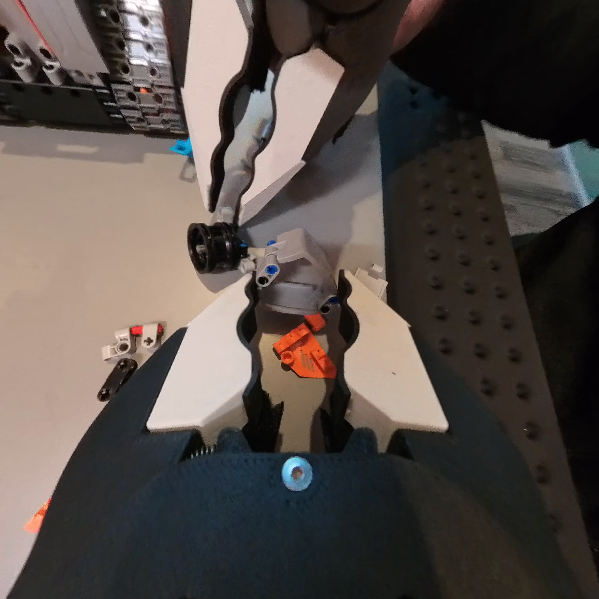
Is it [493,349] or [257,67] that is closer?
[257,67]

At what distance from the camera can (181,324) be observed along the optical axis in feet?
0.512

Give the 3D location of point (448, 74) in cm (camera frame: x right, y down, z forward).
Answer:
(12.9, -19.5, 21.7)

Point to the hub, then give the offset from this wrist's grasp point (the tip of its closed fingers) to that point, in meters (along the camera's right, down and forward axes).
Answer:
[212,248], offset (-0.051, -0.014, -0.005)

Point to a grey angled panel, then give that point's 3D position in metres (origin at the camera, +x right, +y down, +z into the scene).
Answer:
[298, 259], at (-0.001, -0.020, 0.127)

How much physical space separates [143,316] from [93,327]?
0.027 m

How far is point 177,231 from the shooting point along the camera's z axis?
176 millimetres

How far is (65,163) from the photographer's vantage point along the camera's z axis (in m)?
0.181

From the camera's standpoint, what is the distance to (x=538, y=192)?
4.640 ft

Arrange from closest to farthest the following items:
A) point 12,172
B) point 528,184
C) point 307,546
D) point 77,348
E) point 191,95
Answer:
point 307,546
point 191,95
point 77,348
point 12,172
point 528,184

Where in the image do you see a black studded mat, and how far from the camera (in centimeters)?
[454, 291], 17.0 centimeters

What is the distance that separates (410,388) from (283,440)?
100mm

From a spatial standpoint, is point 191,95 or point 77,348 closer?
point 191,95

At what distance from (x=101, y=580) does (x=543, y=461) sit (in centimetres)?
20.0

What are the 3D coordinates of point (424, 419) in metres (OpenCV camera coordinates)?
(0.031, 0.030, 0.063)

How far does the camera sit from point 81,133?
0.192m

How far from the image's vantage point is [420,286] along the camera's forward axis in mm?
169

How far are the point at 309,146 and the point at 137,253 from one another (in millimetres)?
129

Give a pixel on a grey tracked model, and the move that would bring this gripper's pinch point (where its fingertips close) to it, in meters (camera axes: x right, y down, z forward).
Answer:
[97, 81], offset (-0.127, -0.121, 0.006)

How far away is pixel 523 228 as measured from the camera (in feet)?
4.284

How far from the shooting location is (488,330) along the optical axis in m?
0.163
